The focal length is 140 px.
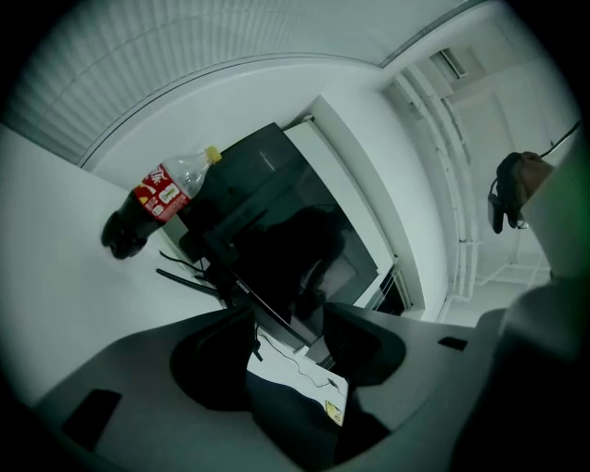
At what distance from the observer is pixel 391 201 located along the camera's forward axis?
83.1 centimetres

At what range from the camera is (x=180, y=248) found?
1.217ft

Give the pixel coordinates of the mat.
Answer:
(286, 421)

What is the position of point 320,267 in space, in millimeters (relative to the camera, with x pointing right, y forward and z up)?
(74, 399, -92)

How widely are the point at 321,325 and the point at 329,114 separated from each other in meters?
1.10

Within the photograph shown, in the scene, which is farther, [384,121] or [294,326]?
[384,121]

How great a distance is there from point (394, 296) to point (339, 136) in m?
1.59

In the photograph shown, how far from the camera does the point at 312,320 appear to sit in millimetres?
395

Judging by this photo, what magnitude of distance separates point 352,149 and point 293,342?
1111 mm

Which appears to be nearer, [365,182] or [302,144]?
[302,144]

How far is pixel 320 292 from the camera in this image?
40.1 centimetres

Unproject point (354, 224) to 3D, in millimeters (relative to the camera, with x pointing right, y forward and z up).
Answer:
(401, 896, 75)

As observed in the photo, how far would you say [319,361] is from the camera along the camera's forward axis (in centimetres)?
54.8

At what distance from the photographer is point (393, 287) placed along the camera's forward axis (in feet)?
4.03

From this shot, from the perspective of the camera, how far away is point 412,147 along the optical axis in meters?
1.11

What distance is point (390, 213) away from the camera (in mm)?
902

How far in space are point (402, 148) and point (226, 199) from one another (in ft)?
4.96

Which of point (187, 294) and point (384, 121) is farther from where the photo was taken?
point (384, 121)
